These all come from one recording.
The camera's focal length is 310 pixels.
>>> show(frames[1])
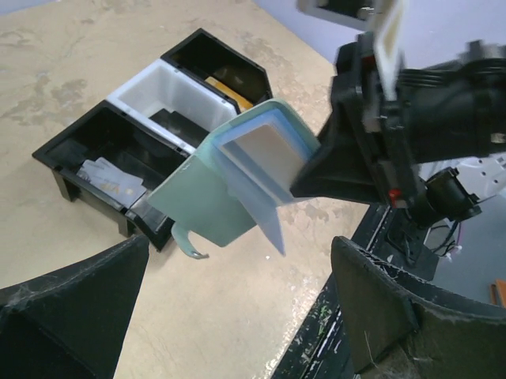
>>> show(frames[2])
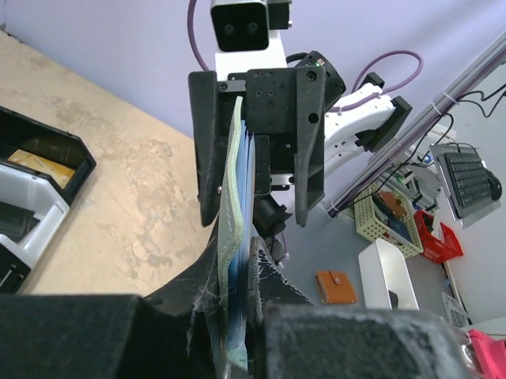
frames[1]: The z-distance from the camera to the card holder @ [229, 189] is 27 centimeters.
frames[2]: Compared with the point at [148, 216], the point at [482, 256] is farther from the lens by 204 centimeters.
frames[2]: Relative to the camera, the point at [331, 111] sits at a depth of 44 centimeters.
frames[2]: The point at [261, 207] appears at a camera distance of 62 centimeters.
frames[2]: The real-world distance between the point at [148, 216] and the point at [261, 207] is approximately 23 centimeters.
